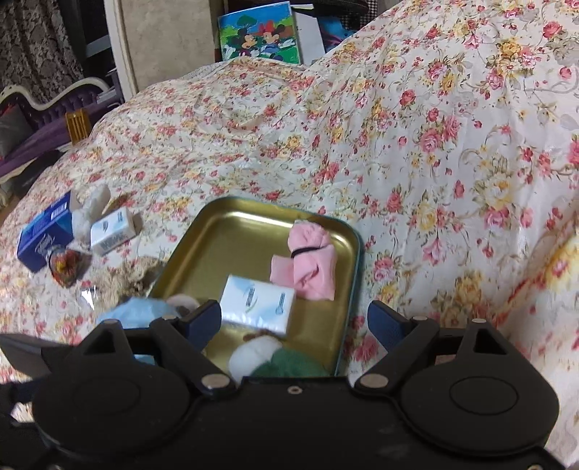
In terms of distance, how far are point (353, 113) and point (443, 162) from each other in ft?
0.629

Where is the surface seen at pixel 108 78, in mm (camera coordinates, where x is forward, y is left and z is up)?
(1326, 1359, 1152)

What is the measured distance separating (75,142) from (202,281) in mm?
1357

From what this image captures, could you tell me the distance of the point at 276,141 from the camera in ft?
1.571

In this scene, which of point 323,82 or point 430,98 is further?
point 323,82

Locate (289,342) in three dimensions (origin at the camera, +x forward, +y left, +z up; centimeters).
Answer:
(25.8, 0.8, -10.5)

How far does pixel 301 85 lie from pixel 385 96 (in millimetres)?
257

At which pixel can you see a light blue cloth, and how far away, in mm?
(138, 311), 200 mm

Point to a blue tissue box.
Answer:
[43, 235]

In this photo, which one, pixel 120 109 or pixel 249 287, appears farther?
pixel 120 109

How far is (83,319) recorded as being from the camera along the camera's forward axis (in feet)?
0.859

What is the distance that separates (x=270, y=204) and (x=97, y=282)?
0.803 feet

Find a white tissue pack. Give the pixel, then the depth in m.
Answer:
(257, 304), 0.258 m

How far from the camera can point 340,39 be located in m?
0.792

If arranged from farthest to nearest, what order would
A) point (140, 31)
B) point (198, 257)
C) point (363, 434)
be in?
point (140, 31), point (198, 257), point (363, 434)

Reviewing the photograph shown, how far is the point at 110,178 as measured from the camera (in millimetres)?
464

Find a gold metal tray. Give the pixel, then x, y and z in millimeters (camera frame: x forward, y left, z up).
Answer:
(224,231), at (349, 96, 8)

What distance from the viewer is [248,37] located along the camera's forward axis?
67.4 cm

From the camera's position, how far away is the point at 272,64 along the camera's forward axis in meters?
0.585

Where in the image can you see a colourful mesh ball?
(67,268)

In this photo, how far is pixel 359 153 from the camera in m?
0.346

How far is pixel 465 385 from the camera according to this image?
4.8 cm
